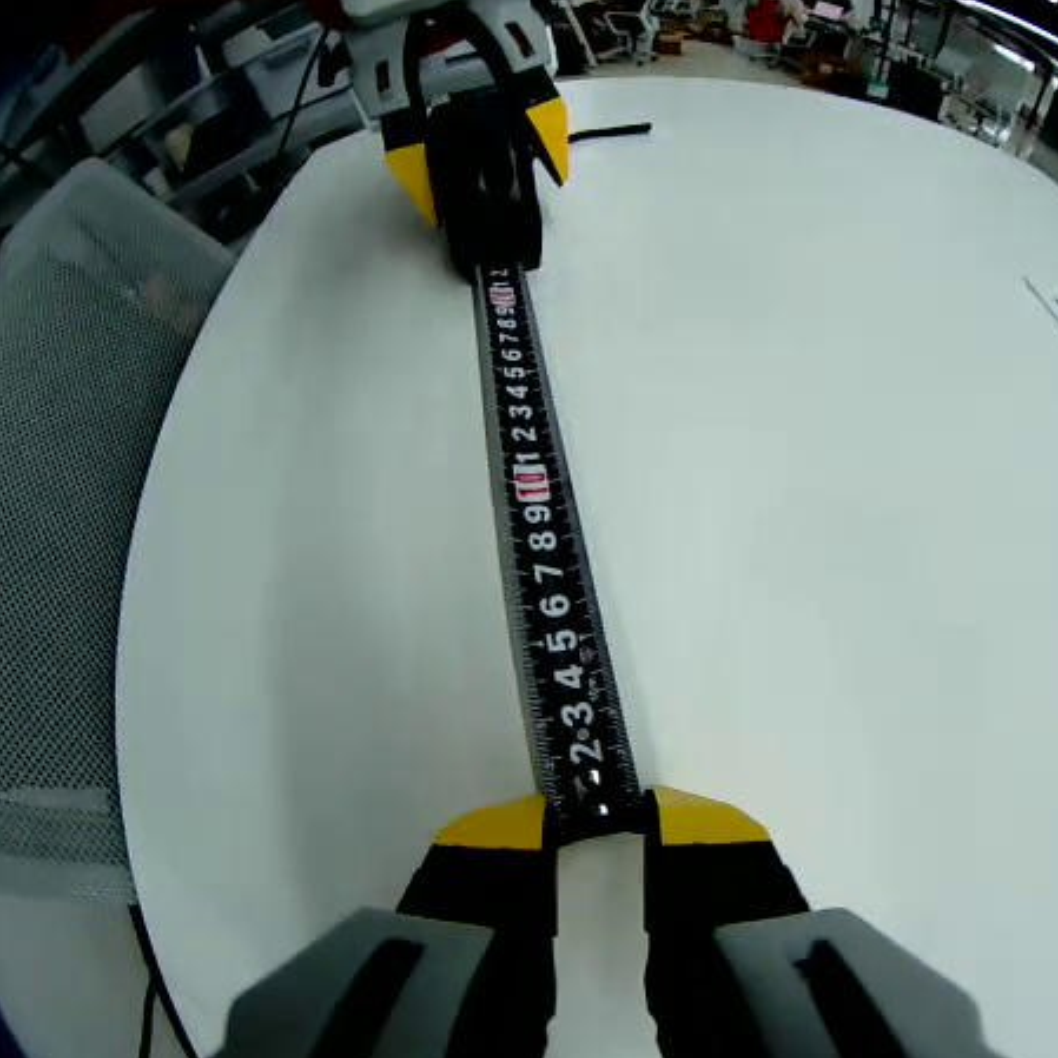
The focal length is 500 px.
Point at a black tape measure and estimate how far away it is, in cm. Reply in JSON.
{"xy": [576, 722], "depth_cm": 12.1}
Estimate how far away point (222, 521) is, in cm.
16.2
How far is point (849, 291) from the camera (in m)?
0.20
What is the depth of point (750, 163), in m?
0.26
